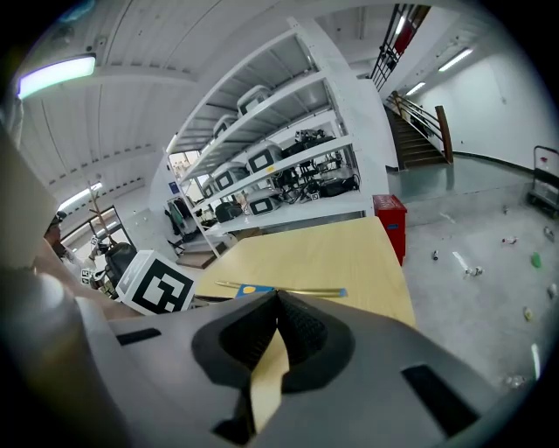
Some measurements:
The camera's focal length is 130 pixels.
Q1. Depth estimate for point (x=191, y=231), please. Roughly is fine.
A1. 407 cm

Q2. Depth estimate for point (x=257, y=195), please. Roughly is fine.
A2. 131 cm

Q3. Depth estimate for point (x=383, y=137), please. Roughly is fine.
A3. 212 cm

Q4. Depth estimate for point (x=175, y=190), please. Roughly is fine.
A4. 389 cm

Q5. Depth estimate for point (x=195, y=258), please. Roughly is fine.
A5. 265 cm

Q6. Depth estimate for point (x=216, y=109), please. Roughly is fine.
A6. 101 cm

